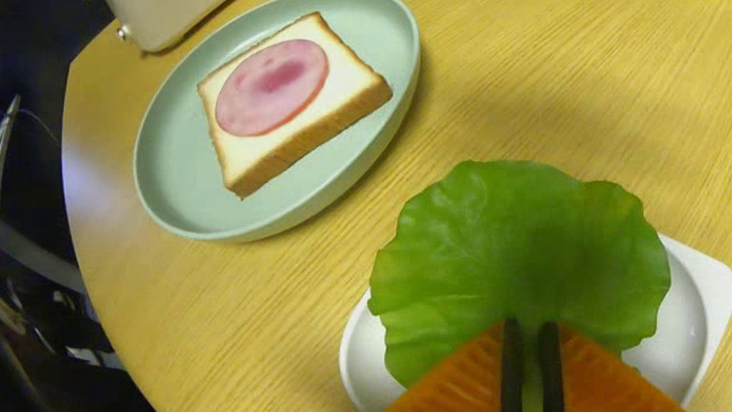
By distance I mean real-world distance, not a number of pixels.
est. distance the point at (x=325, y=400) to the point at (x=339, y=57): 21.5 centimeters
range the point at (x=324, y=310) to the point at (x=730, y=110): 26.1 centimeters
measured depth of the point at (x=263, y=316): 21.0 centimeters
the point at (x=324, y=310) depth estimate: 19.8 centimeters
